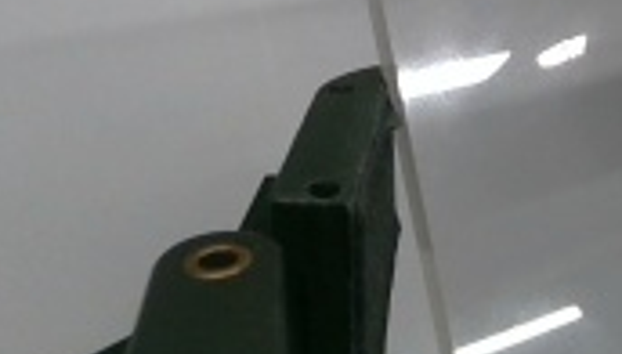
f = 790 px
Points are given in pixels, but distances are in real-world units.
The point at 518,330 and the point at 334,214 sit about 103 mm from each other.
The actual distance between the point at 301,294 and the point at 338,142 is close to 18 mm.
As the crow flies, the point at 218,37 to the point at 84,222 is 65 mm.
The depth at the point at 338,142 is 88 mm.
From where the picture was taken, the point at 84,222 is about 184 mm away.
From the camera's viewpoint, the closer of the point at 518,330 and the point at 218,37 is the point at 518,330.
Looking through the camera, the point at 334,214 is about 76 mm away.
